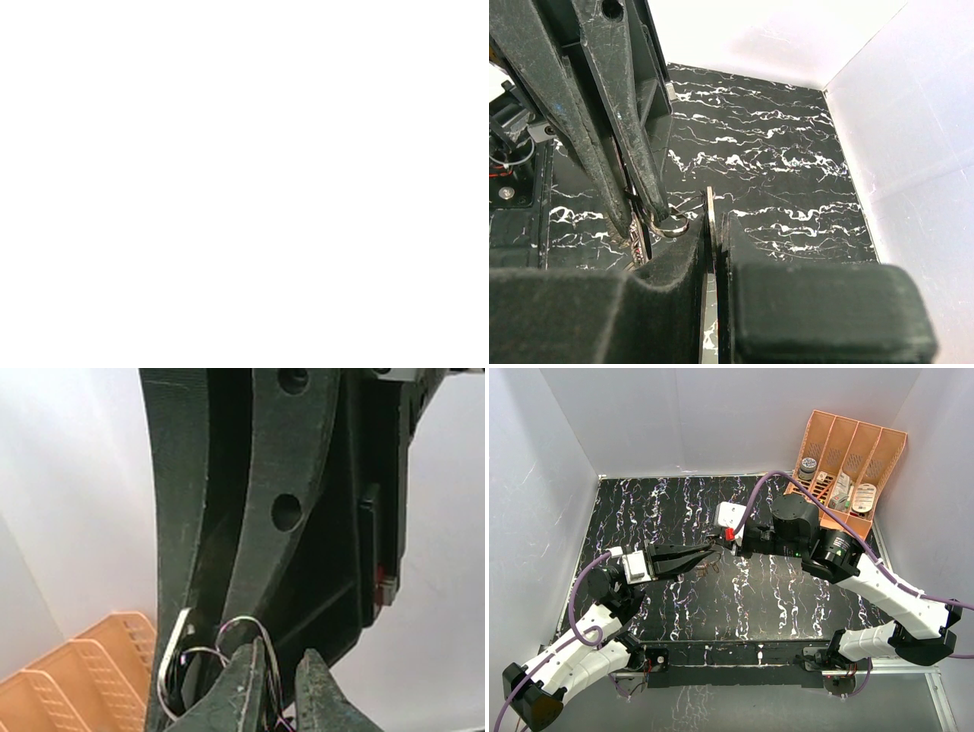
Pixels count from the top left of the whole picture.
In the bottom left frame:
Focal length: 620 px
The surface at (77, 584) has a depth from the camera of 96cm.
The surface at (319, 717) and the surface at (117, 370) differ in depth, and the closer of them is the surface at (319, 717).
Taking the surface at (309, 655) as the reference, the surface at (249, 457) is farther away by 4cm.
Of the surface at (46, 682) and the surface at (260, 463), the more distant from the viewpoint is the surface at (46, 682).
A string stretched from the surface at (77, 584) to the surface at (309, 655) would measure 87cm.
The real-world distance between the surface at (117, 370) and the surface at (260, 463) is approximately 72cm.
